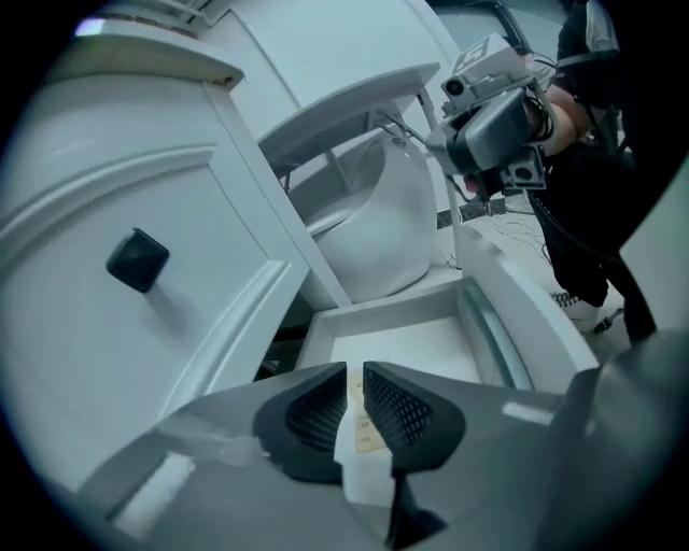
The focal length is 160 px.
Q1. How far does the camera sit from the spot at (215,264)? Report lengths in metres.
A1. 0.106

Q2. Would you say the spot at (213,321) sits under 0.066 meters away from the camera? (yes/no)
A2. no

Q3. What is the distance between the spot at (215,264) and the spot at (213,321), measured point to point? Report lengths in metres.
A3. 0.043

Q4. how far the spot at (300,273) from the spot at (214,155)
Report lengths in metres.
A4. 0.164

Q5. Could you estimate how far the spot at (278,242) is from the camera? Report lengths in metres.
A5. 0.179

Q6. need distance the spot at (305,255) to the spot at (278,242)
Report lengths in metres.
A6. 0.050

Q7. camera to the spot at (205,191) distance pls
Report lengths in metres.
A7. 0.103

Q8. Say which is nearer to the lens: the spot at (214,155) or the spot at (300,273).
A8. spot at (214,155)

